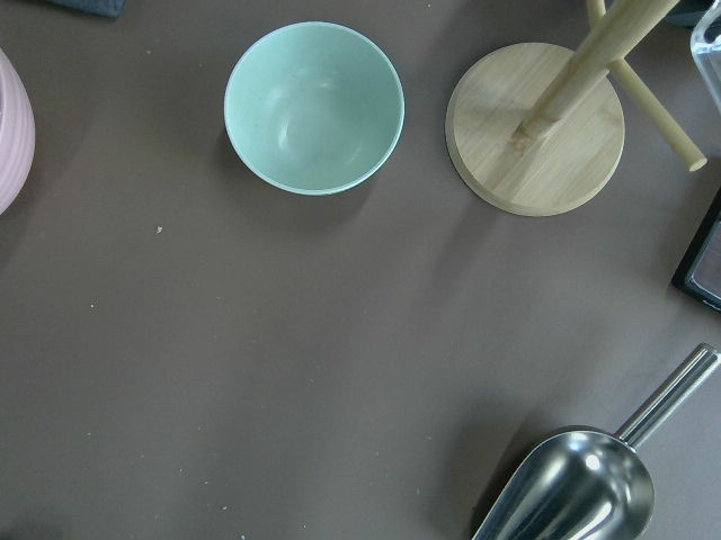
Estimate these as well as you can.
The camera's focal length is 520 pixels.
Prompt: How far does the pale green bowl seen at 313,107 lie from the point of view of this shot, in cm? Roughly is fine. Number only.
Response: 44

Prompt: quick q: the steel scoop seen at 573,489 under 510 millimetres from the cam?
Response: yep

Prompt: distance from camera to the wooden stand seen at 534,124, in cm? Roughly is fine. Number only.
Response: 41

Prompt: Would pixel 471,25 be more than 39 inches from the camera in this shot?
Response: nope

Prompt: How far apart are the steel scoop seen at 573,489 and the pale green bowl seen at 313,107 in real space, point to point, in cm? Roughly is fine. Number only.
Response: 37

